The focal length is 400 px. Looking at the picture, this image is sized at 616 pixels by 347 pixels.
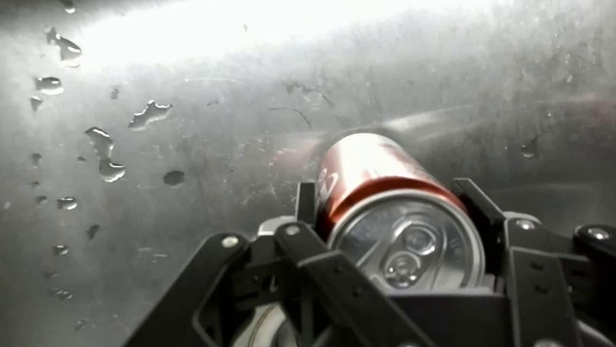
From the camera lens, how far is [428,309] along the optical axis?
9.3 centimetres

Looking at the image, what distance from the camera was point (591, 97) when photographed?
216 mm

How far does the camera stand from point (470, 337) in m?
0.09

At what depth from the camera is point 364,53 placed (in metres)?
0.21

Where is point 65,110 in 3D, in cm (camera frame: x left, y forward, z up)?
(13.1, 21.7, 3.4)

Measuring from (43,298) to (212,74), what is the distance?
164 millimetres

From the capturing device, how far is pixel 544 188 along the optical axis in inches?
8.87

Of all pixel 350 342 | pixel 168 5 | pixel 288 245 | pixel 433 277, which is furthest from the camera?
pixel 168 5

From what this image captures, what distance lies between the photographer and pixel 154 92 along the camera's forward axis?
216 mm

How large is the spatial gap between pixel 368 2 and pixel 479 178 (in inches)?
4.51

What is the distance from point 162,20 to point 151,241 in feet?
0.40

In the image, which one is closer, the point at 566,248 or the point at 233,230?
the point at 566,248

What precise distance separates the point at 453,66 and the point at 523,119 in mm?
49

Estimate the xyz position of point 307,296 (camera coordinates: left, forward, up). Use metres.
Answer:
(0.000, 0.101, -0.031)

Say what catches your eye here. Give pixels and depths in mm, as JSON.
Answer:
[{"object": "can", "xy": [376, 162], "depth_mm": 156}, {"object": "basin floor", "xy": [221, 132], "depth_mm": 221}]

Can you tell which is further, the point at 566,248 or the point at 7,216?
the point at 7,216

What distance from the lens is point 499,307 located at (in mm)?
93

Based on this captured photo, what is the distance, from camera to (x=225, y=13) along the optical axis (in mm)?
210
